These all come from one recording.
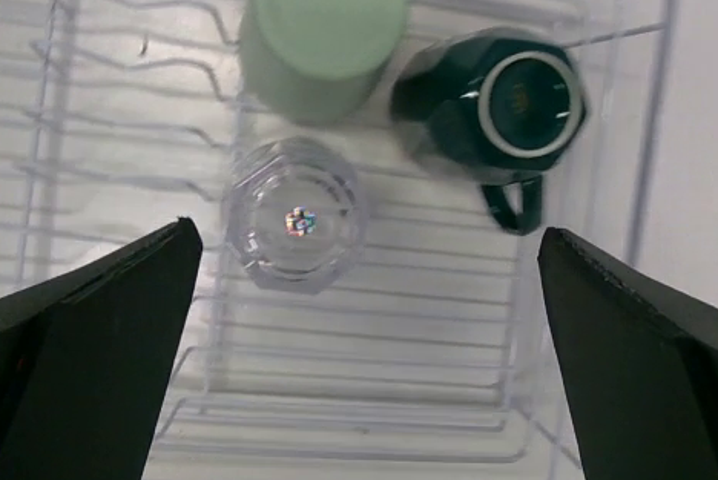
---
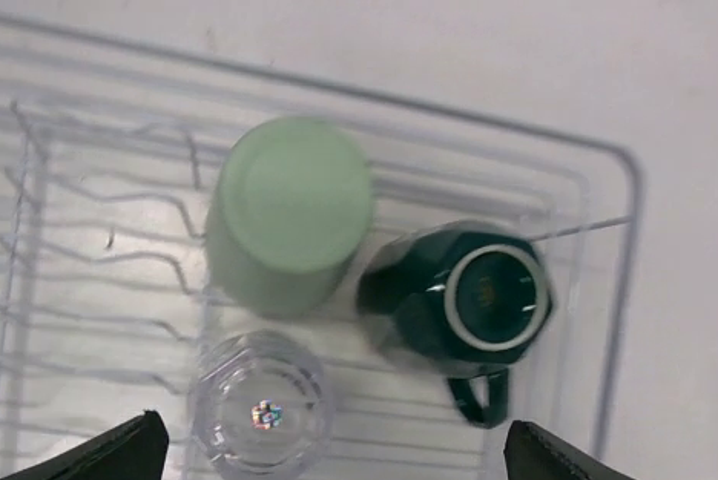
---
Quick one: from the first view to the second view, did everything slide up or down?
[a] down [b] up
a

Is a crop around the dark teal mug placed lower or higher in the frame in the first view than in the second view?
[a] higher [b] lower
a

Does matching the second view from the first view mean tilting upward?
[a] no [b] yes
b

